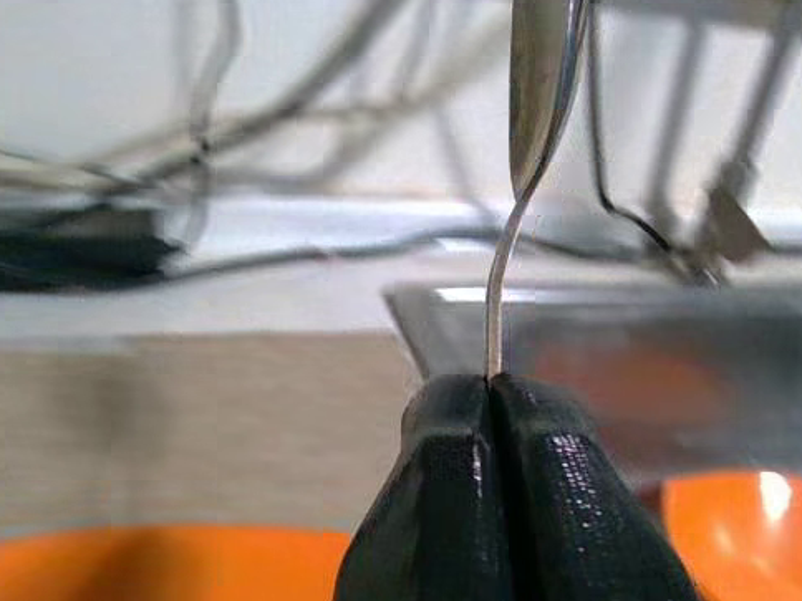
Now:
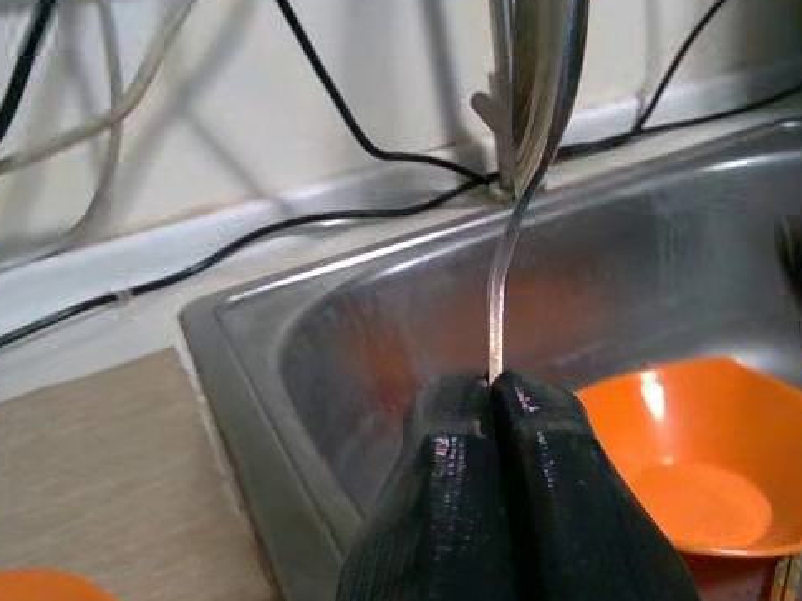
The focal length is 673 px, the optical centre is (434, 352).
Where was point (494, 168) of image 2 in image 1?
[688, 244]
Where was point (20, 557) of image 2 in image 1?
[294, 508]
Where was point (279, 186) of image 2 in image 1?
[488, 194]
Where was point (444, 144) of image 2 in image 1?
[645, 204]
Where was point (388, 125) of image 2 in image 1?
[603, 170]
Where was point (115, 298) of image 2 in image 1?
[323, 255]
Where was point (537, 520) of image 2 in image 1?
on the gripper
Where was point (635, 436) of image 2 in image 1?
[735, 534]
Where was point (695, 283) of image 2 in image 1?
out of view
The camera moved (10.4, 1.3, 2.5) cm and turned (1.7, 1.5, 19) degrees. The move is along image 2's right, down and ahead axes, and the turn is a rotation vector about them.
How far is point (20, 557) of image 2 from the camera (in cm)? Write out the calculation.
Same point in image 1: (294, 508)
Lens distortion: small
With the camera's turn undone = (294, 508) rotated by (-1.7, -1.5, -19) degrees = (337, 570)
Parallax in x = 337 - 20 = 317 px
Pixels from centre = 337 - 434 = -97 px
Depth = (focal length × move right - pixels from centre × move ahead) / parallax = (673 × 10.4 - (-97) × 2.5) / 317 = (6999.2 - (-242.5)) / 317 = 7241.7 / 317 = 22.8 cm
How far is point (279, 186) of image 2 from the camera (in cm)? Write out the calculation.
Same point in image 1: (488, 194)
Lens distortion: small
With the camera's turn undone = (488, 194) rotated by (-1.7, -1.5, -19) degrees = (420, 209)
Parallax in x = 420 - 279 = 141 px
Pixels from centre = 420 - 434 = -14 px
Depth = (focal length × move right - pixels from centre × move ahead) / parallax = (673 × 10.4 - (-14) × 2.5) / 141 = (6999.2 - (-35)) / 141 = 7034.2 / 141 = 49.9 cm
